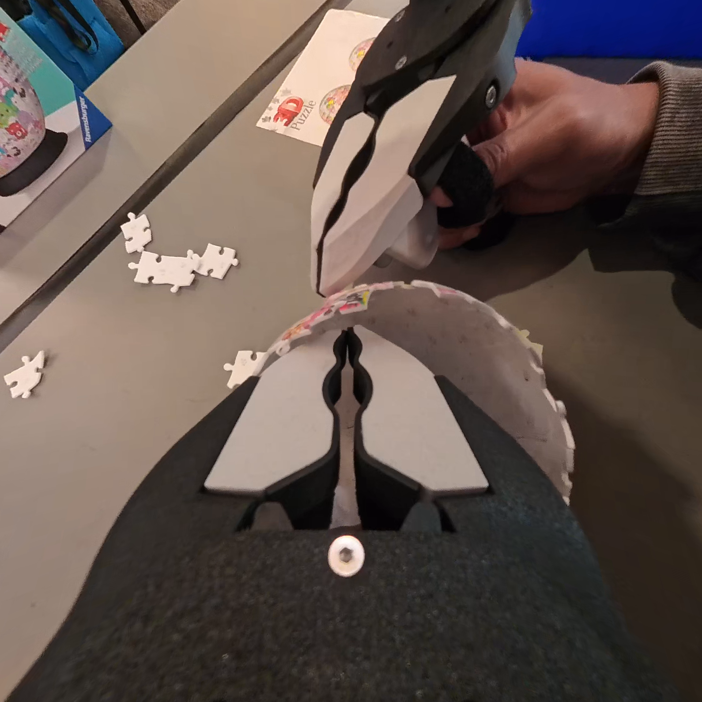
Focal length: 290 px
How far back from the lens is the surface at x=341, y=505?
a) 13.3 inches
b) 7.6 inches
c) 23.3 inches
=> b
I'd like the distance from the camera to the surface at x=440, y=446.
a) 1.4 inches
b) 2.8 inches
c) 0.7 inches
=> b
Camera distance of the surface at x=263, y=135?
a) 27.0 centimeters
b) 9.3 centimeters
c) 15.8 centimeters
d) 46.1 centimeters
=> a
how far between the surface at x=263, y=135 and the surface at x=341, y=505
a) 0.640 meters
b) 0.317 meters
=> b
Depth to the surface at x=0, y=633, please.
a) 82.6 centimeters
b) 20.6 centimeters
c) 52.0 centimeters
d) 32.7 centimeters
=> b
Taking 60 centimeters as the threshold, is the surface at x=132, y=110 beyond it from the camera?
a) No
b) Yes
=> a
